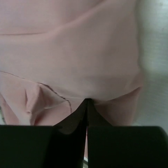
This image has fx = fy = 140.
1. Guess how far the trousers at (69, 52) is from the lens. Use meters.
0.149 m
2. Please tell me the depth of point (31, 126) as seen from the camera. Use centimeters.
3.5 cm
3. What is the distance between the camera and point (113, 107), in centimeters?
15.0 cm
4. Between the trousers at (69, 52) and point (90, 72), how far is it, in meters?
0.032 m
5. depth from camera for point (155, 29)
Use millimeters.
99 mm
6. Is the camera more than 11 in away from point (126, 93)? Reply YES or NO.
NO
